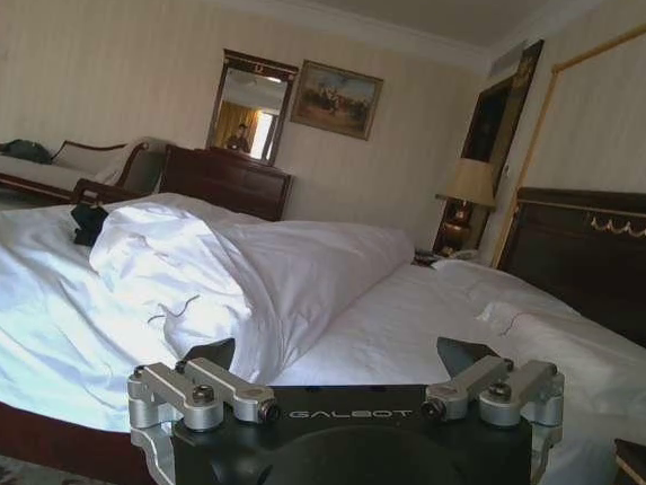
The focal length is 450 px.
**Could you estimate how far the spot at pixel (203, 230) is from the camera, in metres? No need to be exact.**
0.94 m

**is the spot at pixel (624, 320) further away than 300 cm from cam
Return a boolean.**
false

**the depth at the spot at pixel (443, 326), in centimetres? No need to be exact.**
143 cm

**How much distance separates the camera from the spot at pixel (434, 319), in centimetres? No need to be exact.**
150 cm

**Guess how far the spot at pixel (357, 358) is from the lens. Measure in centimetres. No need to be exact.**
102 cm

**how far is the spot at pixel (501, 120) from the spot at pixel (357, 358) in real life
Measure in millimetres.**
3297 mm

